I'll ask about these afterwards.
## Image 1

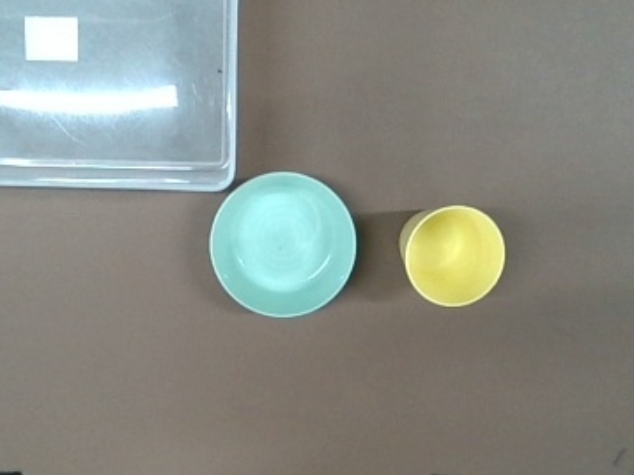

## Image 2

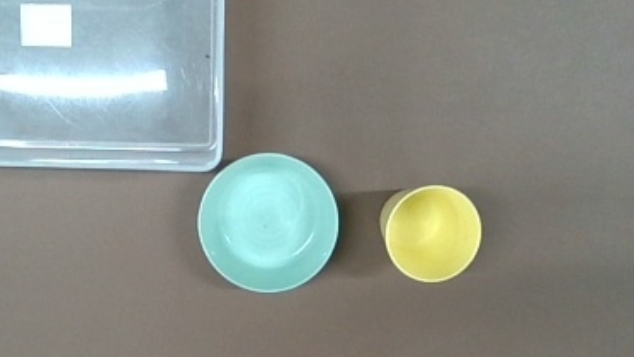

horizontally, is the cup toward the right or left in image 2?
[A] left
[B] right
B
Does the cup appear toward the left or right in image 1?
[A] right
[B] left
A
